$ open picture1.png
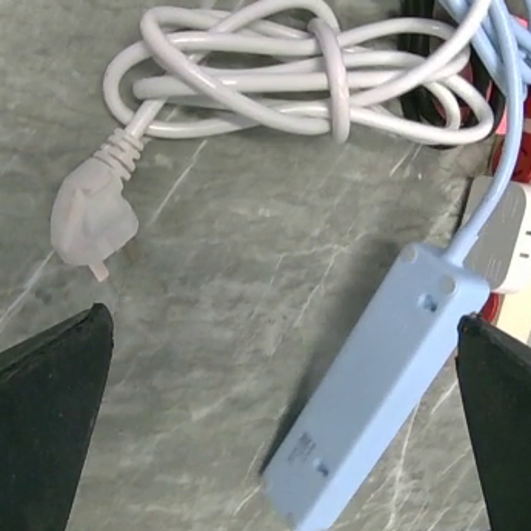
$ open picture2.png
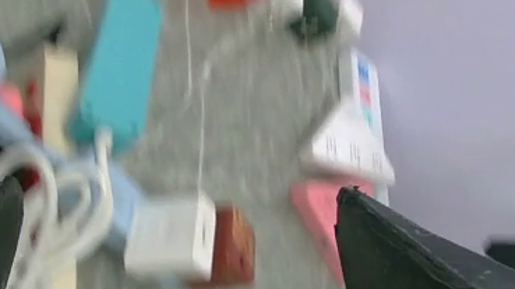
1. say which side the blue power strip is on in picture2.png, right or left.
left
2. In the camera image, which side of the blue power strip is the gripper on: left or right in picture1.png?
left
